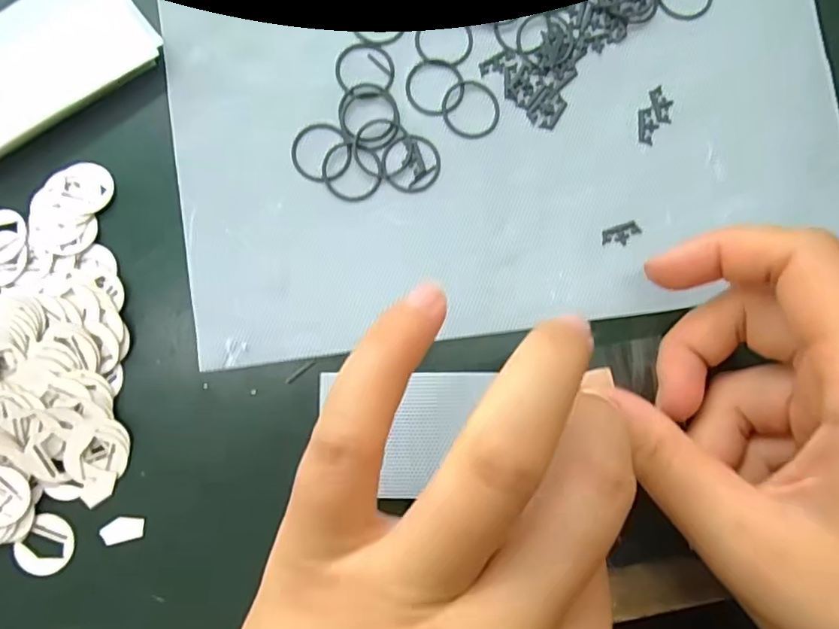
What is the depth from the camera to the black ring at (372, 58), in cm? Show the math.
Edge pixels: (362, 37), (362, 100)
Physical span parallel to the image plane ≈ 2.2 cm
Span in the image = 100 − 37 = 63 px
Focal length ≈ 560 px
Depth = focal length × physical span / span in the image = 560 × 2.2 / 63 = 19.6 cm
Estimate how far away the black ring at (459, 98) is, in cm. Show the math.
Edge pixels: (470, 79), (470, 139)
Physical span parallel to the image plane ≈ 2.1 cm
Span in the image = 139 − 79 = 60 px
Depth = focal length × physical span / span in the image = 560 × 2.1 / 60 = 19.6 cm
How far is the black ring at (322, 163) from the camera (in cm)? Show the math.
Edge pixels: (290, 153), (351, 153)
Physical span parallel to the image plane ≈ 2.1 cm
Span in the image = 351 − 290 = 61 px
Depth = focal length × physical span / span in the image = 560 × 2.1 / 61 = 19.3 cm
